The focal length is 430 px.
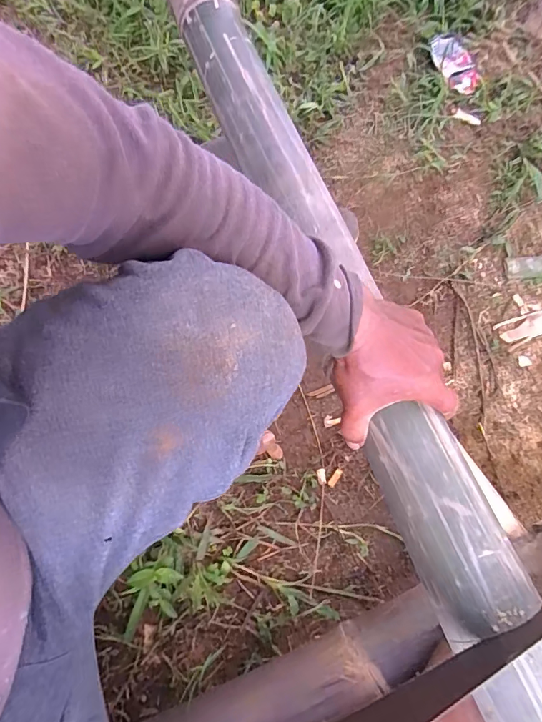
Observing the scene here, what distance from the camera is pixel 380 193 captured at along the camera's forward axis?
2.491ft

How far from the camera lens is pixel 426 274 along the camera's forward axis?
70.8 cm

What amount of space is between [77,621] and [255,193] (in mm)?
355

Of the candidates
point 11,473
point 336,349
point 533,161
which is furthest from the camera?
point 533,161

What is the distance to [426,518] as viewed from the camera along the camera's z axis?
0.359m

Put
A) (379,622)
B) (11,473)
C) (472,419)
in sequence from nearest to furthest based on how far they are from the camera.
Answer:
(11,473)
(379,622)
(472,419)

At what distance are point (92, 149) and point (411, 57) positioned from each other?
0.887 meters

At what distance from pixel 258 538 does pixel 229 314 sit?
448mm

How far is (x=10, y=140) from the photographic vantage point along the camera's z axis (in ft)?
0.572

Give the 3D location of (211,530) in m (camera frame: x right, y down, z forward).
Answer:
(-0.080, 0.226, 0.581)

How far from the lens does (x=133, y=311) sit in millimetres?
222

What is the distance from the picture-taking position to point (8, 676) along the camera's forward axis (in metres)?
0.269

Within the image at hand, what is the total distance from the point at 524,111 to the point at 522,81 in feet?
0.237

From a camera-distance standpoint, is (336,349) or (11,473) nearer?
(11,473)

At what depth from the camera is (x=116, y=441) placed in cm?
23.1

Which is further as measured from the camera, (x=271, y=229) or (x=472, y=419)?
(x=472, y=419)

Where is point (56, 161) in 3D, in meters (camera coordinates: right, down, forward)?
(-0.098, -0.091, 0.198)

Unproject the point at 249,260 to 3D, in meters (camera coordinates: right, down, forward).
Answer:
(-0.015, -0.068, 0.293)

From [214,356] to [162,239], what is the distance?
0.104m

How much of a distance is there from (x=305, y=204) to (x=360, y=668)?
47.8cm

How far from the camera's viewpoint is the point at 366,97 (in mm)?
825

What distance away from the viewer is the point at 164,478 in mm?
248

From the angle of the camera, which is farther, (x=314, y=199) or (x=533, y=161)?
(x=533, y=161)
